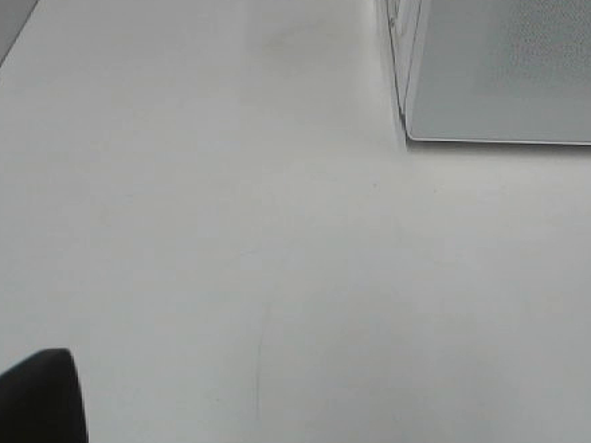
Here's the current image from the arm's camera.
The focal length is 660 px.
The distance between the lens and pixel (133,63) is 0.60 metres.
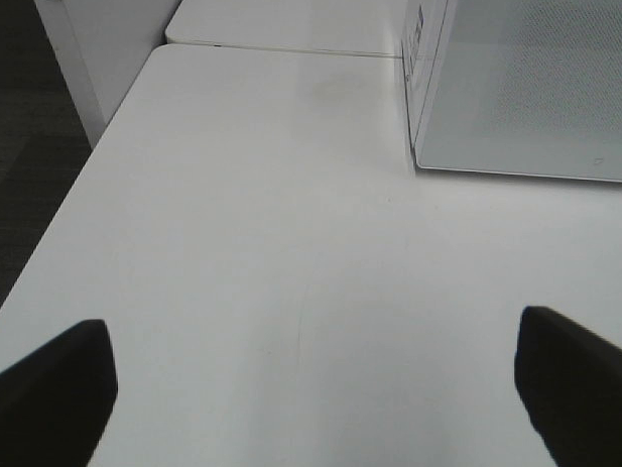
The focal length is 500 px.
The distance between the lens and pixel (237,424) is 0.36 metres.
